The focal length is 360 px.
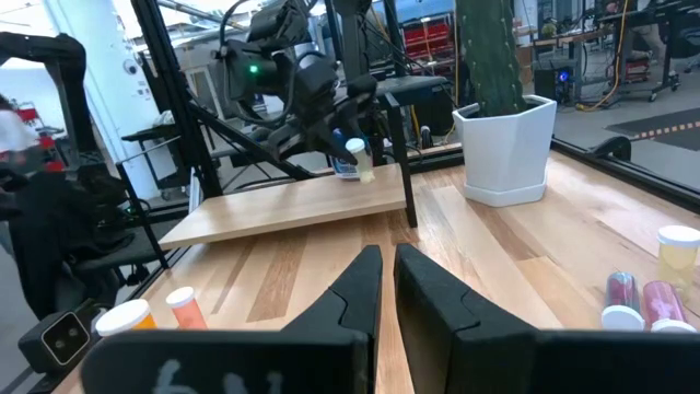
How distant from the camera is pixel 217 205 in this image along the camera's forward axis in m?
0.716

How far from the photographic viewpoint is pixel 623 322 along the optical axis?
0.915 feet

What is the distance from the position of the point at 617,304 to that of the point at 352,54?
45.0cm

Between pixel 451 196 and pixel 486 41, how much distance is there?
0.264m

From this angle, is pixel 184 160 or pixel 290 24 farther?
pixel 184 160

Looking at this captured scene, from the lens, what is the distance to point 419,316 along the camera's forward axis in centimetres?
7.3

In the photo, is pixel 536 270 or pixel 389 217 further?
pixel 389 217

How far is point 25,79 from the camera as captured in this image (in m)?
3.133

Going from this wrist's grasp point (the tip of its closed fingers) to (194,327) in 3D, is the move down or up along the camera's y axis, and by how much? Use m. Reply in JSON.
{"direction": "down", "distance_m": 0.118}

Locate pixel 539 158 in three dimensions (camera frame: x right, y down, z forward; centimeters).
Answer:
(27.6, -6.1, 51.8)

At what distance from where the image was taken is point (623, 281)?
0.310m

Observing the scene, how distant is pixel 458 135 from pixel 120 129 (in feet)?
12.561

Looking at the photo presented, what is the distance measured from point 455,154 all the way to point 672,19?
4531 mm

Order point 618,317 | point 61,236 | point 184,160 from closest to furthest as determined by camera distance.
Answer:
point 618,317, point 184,160, point 61,236

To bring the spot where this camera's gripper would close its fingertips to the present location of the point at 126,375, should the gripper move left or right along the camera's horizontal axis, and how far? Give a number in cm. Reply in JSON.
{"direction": "left", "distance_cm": 3.4}

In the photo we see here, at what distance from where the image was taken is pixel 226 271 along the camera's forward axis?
0.559 metres

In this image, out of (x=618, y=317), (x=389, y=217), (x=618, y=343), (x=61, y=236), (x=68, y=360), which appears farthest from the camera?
(x=61, y=236)

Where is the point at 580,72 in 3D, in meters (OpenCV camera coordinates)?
(2.659, -1.478, 4.082)

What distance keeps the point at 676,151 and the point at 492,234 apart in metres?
3.037

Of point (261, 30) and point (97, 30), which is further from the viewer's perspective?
point (97, 30)

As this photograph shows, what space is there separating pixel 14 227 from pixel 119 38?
2.763m

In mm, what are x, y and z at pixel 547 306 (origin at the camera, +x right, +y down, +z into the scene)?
(187, 103, 336)

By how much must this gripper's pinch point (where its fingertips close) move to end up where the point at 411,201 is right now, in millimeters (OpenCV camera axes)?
(79, -15, 425)

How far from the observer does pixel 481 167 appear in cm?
53.0

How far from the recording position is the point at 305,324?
0.200 ft

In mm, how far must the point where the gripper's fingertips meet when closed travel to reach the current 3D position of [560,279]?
341

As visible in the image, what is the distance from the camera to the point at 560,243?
1.412 ft
